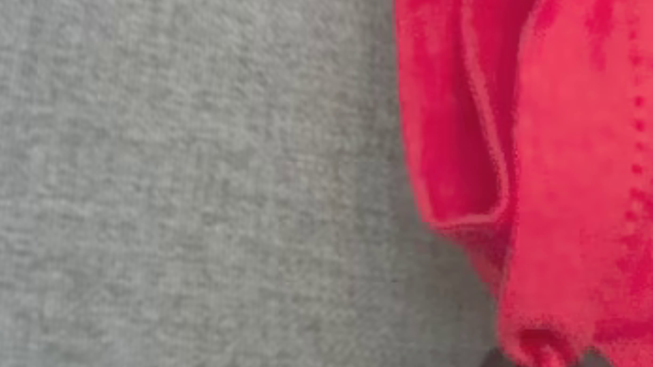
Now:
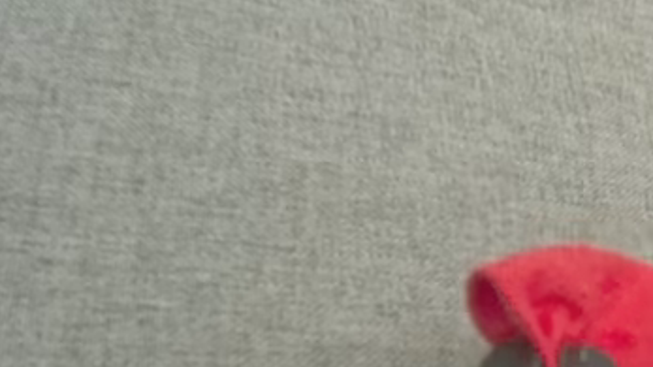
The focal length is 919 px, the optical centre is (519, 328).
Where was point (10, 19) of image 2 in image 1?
out of view
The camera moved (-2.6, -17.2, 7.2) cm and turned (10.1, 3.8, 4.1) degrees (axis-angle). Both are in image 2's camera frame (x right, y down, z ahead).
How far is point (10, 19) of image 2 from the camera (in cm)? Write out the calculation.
Same point in image 1: out of view, so can't triangulate
Estimated depth ~ 13.5 cm
